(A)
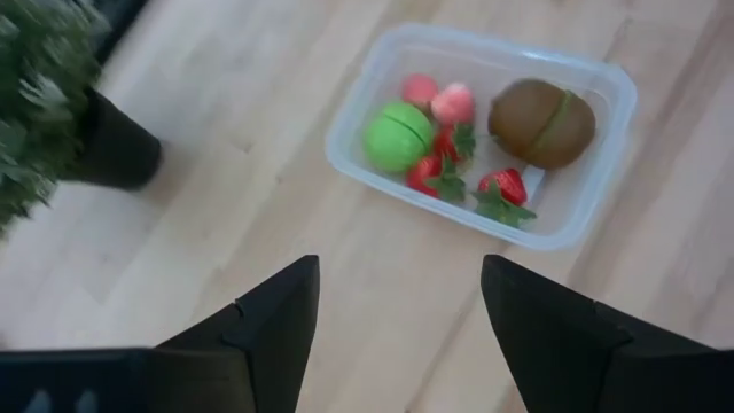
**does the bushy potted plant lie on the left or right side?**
left

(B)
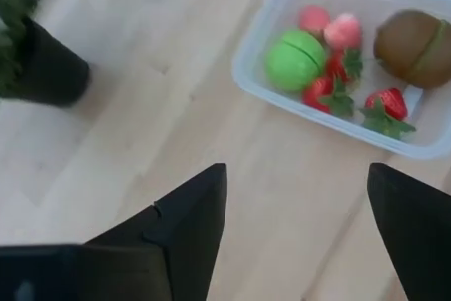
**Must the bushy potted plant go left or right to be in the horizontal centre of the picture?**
right

